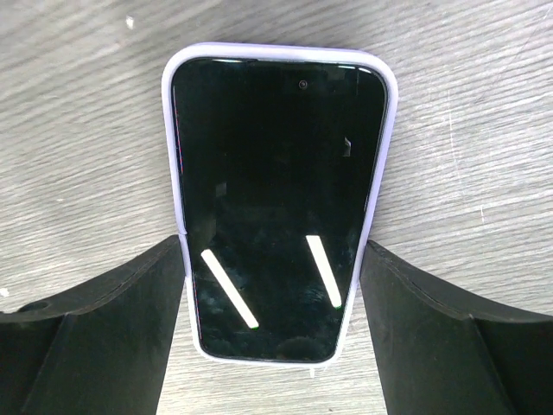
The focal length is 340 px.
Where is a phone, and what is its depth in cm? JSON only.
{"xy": [279, 130], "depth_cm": 12.0}
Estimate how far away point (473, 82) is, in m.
0.12
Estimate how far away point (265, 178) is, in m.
0.13
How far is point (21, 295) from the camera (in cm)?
19.4
